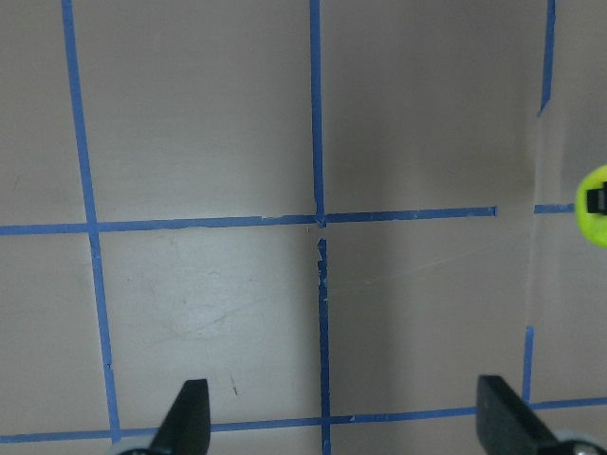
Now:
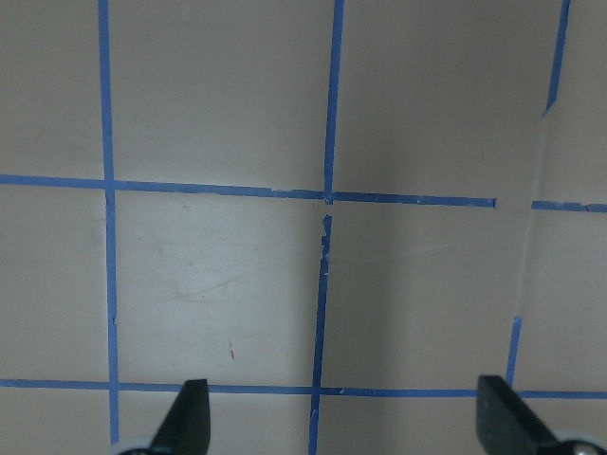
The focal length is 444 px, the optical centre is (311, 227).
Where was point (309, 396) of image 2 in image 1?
[319, 427]
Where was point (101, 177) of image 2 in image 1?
[84, 221]
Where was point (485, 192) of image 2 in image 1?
[484, 201]
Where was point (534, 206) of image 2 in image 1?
[537, 210]
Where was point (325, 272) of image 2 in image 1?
[325, 298]
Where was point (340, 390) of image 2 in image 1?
[351, 417]
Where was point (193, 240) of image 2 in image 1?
[185, 276]
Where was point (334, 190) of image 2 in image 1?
[326, 212]
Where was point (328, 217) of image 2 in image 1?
[323, 241]
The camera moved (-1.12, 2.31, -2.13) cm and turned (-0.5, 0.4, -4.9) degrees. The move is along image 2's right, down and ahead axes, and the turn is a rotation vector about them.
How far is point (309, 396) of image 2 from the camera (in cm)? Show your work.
Same point in image 1: (319, 427)
Lens distortion: small
Corrected for the turn = (319, 427) rotated by (0.5, -0.4, 4.9) degrees = (299, 422)
Parallax in y = 422 - 396 = 26 px
Pixels from centre = 422 - 227 = 195 px
Depth = (focal length * move down - pixels from centre * move ahead) / parallax = (444 * 2.31 - 195 * (-2.13)) / 26 = (1025.64 - (-415.35)) / 26 = 1440.99 / 26 = 55.4 cm
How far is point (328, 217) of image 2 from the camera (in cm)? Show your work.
Same point in image 1: (323, 241)
Lens distortion: small
Corrected for the turn = (323, 241) rotated by (0.5, -0.4, 4.9) degrees = (319, 238)
Parallax in y = 238 - 217 = 21 px
Pixels from centre = 238 - 227 = 11 px
Depth = (focal length * move down - pixels from centre * move ahead) / parallax = (444 * 2.31 - 11 * (-2.13)) / 21 = (1025.64 - (-23.43)) / 21 = 1049.07 / 21 = 50.0 cm
